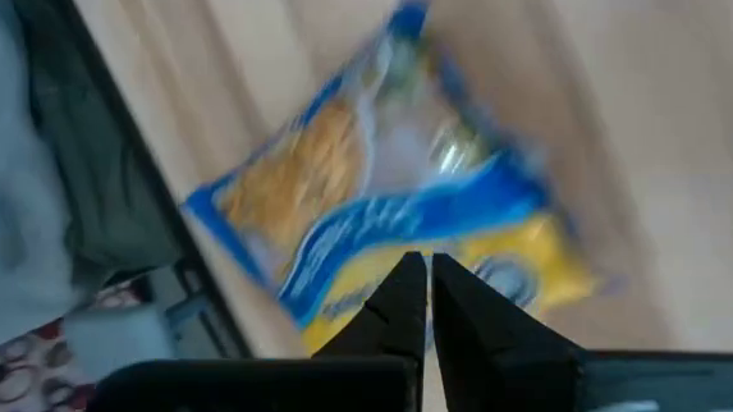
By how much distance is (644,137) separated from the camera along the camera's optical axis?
12.6 cm

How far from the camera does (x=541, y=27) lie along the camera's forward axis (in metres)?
0.131

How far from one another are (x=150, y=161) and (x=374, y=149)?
18.2 centimetres

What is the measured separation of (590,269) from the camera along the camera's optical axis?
14.8cm

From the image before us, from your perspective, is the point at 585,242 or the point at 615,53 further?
the point at 585,242

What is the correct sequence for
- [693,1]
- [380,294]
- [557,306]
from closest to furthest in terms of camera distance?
1. [380,294]
2. [693,1]
3. [557,306]

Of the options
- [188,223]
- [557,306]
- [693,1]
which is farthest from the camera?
[188,223]

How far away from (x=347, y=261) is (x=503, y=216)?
6.2 cm

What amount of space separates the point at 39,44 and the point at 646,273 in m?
0.351

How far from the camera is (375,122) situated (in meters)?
0.141

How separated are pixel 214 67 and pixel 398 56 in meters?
0.117

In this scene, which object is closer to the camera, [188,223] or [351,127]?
[351,127]

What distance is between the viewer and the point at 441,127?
0.444 feet

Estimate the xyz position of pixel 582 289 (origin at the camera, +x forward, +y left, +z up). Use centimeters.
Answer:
(14.1, -7.6, -2.9)

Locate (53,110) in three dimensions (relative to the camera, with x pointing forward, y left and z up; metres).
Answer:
(0.281, 0.206, 0.063)

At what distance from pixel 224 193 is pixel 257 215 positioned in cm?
2.0

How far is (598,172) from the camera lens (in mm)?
136

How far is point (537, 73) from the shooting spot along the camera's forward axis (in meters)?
0.136

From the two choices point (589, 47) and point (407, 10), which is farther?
point (407, 10)

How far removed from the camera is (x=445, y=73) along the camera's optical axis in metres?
0.146

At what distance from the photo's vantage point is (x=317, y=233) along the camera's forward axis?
0.164 meters

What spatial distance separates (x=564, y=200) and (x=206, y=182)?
0.623ft

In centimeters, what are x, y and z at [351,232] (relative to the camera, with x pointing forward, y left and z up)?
(15.6, 0.5, -1.0)
